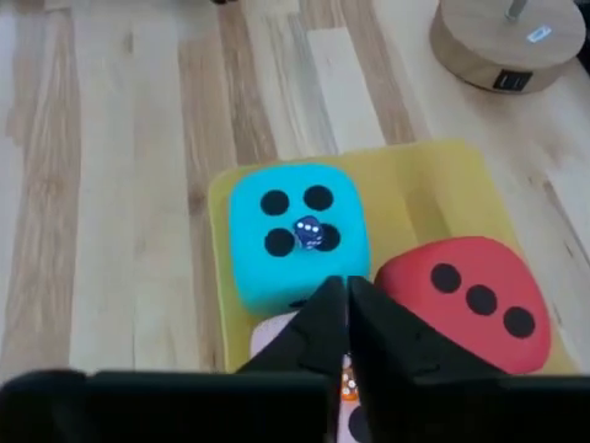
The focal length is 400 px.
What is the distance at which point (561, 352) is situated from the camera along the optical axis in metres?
0.276

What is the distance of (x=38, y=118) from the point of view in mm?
370

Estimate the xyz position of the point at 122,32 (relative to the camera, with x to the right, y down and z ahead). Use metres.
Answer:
(-0.176, -0.193, 0.417)

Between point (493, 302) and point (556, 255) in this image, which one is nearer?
point (493, 302)

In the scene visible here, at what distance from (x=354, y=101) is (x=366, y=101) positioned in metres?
0.012

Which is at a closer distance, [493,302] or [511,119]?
[493,302]

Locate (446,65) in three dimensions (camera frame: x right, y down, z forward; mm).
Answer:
(150, -153, 391)

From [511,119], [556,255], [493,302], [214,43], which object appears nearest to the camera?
[493,302]

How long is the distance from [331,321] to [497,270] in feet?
0.581

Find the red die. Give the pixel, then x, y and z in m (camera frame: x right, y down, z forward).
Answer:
(467, 303), at (0.092, 0.044, 0.210)

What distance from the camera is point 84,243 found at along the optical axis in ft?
1.038

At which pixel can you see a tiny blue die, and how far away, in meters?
[307, 231], 0.215 meters

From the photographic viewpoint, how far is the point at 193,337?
285 mm

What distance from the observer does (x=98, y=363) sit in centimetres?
27.8

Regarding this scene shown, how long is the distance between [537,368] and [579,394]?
20.0 centimetres

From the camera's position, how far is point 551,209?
326 millimetres

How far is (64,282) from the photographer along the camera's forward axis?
303 mm

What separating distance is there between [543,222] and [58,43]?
0.485m

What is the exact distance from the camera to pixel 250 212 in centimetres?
23.6
